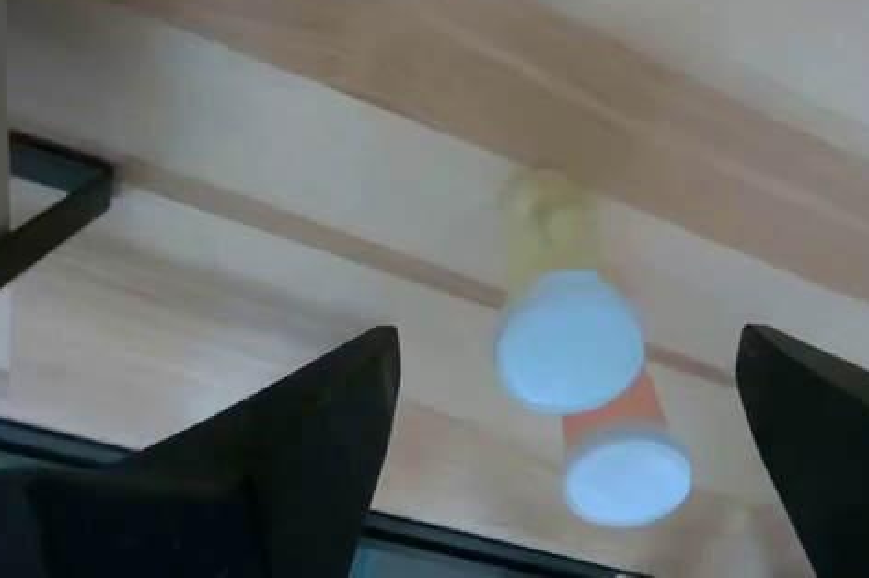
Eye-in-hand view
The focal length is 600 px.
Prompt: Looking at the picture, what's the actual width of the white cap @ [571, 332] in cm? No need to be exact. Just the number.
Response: 3

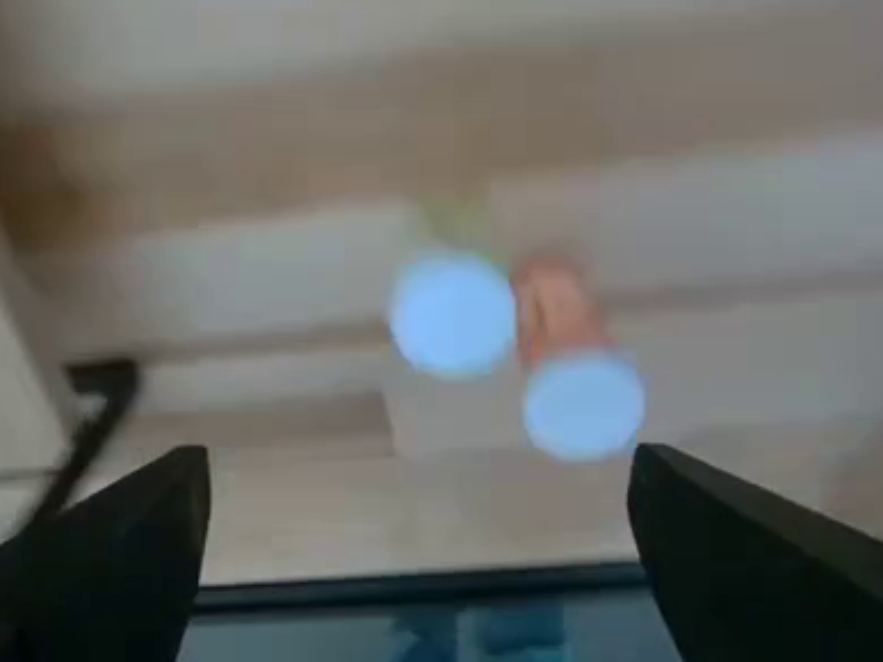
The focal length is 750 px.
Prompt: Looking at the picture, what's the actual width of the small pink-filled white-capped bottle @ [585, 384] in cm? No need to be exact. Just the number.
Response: 2

